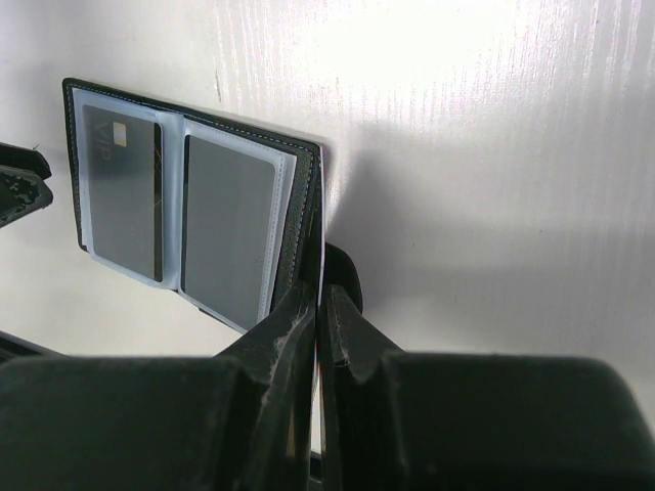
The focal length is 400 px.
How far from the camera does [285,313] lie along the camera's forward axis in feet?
0.352

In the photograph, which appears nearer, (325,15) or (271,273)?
(325,15)

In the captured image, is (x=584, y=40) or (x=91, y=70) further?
(x=91, y=70)

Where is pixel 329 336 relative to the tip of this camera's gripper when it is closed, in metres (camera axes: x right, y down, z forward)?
(0.003, 0.003, -0.057)

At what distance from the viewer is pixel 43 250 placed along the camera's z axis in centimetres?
28.2

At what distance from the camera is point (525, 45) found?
0.401 feet

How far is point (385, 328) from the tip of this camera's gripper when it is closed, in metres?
0.043

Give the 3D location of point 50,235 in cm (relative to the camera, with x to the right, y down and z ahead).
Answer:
(-18.8, -0.5, 27.2)

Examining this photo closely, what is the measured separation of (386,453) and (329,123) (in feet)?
0.469

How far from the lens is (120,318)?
10.43 inches

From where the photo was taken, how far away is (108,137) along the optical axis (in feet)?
0.674

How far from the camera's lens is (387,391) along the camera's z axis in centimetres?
3.1

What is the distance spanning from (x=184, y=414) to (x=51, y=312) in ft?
1.118

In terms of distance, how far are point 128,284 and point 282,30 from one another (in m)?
0.179

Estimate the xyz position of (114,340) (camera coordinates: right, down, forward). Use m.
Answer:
(-0.146, 0.068, 0.276)

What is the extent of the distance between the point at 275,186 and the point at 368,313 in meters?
0.068

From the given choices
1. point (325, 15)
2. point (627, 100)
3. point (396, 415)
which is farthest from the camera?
point (325, 15)

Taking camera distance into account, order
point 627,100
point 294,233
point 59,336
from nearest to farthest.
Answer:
point 627,100 → point 294,233 → point 59,336

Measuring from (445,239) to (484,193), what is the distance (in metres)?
0.022

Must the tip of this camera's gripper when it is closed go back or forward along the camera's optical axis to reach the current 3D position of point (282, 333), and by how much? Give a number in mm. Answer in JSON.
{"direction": "back", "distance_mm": 57}

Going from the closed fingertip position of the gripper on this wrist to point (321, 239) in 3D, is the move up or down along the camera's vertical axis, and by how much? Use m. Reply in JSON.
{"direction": "up", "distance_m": 0.020}

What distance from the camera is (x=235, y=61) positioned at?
6.66 inches

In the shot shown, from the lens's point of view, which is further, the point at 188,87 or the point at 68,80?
the point at 68,80

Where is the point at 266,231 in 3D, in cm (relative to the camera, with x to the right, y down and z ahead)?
(-2.6, -0.5, 17.8)

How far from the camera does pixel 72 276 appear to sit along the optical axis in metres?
0.276

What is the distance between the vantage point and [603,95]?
0.117 metres

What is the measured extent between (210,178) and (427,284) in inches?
4.22
